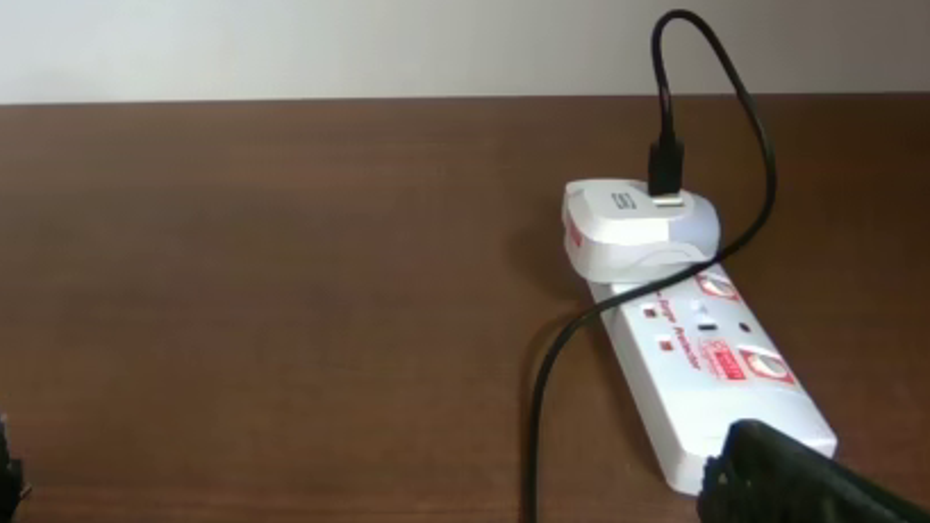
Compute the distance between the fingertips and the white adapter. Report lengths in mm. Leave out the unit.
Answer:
260
